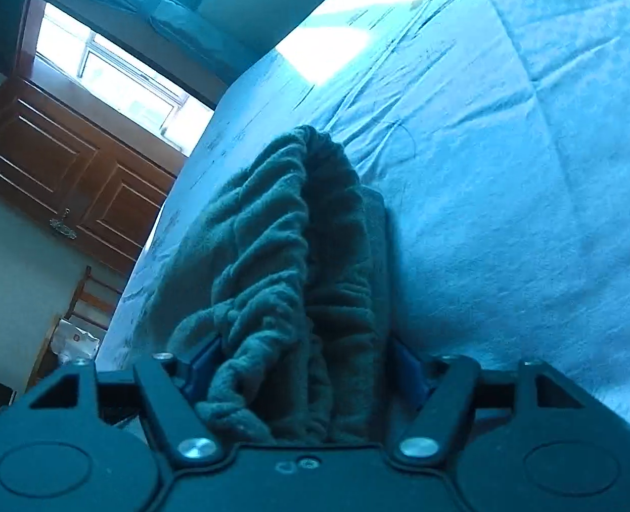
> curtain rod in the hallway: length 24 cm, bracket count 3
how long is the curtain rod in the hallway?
24 cm
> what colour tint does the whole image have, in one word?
blue
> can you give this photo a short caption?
a gripper reaches for a folded piece of fabric with a gathered edge on a bed.
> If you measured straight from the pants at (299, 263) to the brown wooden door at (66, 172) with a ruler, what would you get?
245.0cm.
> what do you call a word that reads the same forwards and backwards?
a palindrome
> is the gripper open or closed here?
the gripper looks open, with its fingers on either side of the fabric.
